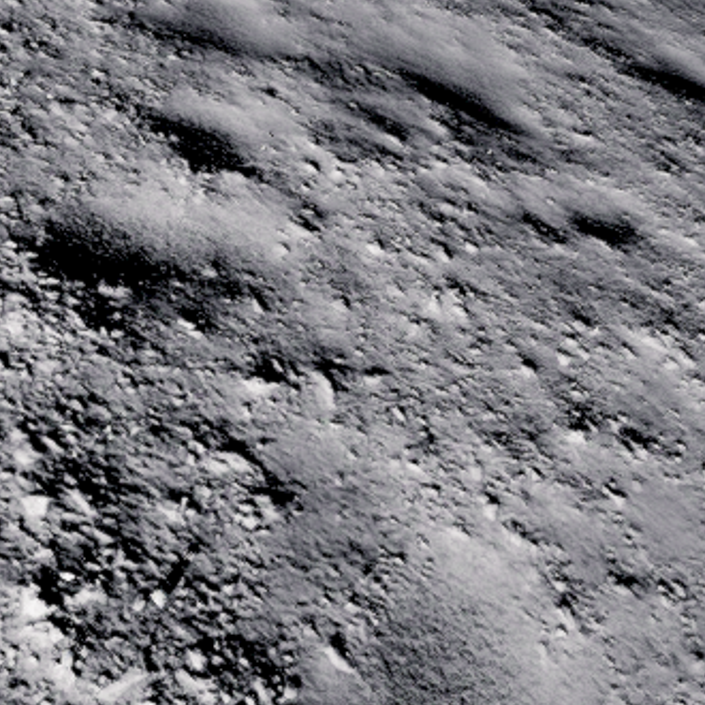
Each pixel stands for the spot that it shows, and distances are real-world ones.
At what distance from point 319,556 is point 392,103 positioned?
120 inches

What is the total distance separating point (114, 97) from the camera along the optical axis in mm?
3511

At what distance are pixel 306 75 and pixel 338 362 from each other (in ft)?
7.53

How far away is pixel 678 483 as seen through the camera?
290cm

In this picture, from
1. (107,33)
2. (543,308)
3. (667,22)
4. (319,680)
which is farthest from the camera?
(667,22)

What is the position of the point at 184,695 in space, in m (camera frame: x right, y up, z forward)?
(-0.46, -0.92, 1.89)

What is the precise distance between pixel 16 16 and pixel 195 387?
2817 millimetres

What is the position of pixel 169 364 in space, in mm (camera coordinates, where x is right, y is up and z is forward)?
(-697, -36, 2544)

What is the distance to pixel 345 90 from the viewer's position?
4214 millimetres

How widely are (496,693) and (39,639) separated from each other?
1328 mm

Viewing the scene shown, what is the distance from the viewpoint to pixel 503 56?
521 cm

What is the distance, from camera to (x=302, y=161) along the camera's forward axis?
3603 mm

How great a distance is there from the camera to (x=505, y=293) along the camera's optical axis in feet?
11.1

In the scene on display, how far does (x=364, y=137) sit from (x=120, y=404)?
2.29 metres

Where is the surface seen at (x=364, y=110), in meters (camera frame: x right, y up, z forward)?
(0.06, 1.51, 4.12)

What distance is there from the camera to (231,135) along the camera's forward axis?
3.58m

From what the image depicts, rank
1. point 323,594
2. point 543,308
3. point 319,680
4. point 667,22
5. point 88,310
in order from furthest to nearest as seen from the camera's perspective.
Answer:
point 667,22, point 543,308, point 88,310, point 323,594, point 319,680

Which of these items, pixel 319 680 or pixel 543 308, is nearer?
pixel 319 680

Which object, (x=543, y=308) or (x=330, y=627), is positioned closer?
(x=330, y=627)

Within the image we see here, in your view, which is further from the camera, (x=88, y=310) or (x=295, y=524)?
(x=88, y=310)

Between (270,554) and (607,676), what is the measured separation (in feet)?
3.70

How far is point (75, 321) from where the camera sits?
2.54 metres

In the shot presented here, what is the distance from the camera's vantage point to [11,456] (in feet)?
7.05
